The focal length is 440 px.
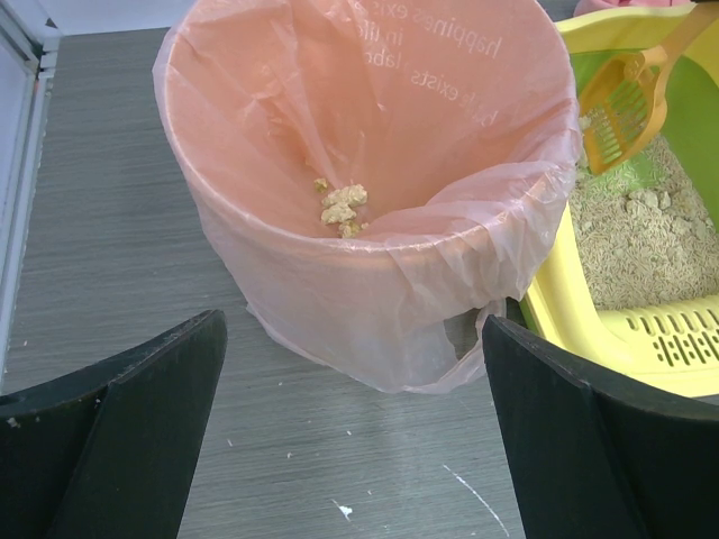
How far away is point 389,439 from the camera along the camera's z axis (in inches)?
16.04

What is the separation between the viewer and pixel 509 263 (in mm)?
233

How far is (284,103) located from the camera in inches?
14.25

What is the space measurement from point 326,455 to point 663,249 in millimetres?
408

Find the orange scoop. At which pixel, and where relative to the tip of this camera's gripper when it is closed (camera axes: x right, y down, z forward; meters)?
[624, 107], offset (0.275, -0.186, 0.299)

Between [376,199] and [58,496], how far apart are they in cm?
37.2

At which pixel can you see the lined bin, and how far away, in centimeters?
[281,281], 23.9 centimeters

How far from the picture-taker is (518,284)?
0.26 meters

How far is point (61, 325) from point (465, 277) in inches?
16.45

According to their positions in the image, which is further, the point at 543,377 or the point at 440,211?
the point at 440,211

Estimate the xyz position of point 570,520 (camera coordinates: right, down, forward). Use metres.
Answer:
(0.043, 0.051, 0.089)

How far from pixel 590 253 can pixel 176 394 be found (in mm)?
456

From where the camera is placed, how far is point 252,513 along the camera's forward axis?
1.263ft

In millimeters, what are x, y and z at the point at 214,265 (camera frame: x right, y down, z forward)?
(-154, -6, 465)

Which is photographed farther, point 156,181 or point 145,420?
point 156,181

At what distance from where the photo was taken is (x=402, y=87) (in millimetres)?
358

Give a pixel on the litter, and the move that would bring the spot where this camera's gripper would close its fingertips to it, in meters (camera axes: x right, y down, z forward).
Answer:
(646,236), offset (0.311, -0.054, 0.319)

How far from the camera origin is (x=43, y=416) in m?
0.06

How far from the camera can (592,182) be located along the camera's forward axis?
1.620 feet

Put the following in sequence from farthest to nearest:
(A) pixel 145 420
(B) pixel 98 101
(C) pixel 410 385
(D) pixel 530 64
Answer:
1. (B) pixel 98 101
2. (C) pixel 410 385
3. (D) pixel 530 64
4. (A) pixel 145 420
